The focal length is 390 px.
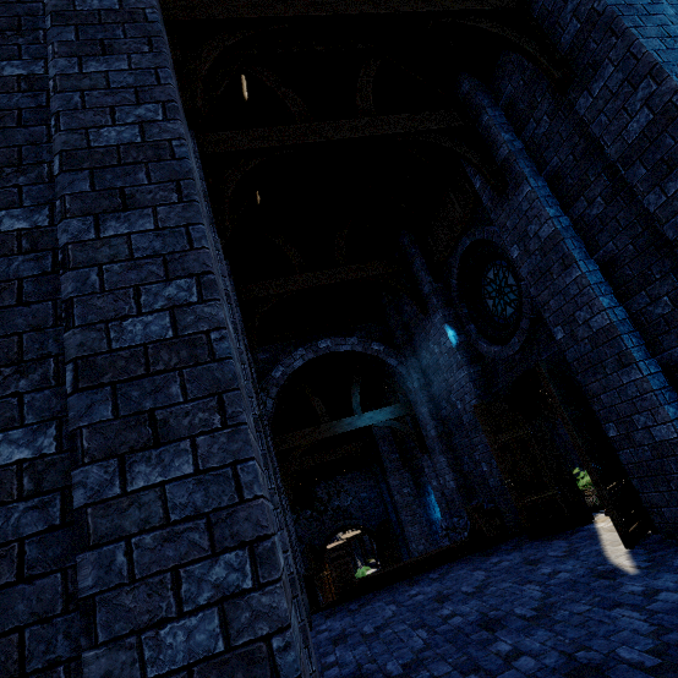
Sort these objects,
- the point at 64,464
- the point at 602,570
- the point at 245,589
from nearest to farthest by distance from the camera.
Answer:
the point at 245,589 < the point at 64,464 < the point at 602,570

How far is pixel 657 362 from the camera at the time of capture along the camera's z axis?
183 inches

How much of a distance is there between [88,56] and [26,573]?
11.2ft

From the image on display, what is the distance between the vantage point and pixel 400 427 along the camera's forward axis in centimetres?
1204

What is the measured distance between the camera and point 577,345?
213 inches

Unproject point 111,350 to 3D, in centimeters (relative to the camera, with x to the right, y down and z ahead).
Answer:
(-119, 7, 209)

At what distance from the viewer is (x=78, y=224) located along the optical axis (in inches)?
94.6

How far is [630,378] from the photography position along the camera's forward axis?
4.70 m

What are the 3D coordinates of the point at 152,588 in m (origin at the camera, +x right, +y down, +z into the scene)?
(-0.80, 1.08, 1.65)

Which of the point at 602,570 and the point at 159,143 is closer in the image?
the point at 159,143

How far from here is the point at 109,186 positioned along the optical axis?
8.36 ft

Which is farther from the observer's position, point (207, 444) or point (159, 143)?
point (159, 143)

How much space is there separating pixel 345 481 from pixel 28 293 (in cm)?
1845

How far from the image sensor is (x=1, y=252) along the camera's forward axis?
8.52 ft

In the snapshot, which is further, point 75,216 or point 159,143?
point 159,143

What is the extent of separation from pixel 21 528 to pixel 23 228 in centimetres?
190

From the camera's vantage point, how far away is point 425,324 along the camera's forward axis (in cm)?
1006

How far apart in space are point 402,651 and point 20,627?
144 inches

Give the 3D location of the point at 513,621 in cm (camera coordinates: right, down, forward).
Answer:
(180, 291, 382)

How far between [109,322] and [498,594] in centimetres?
531

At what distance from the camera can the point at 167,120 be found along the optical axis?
284cm

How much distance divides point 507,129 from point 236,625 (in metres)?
7.09

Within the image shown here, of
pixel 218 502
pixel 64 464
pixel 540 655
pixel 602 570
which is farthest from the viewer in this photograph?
pixel 602 570
